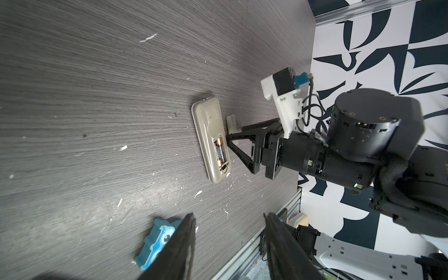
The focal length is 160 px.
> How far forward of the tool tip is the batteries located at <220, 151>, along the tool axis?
About 6.2in.
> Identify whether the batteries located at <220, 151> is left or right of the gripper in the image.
Going by the photo, left.
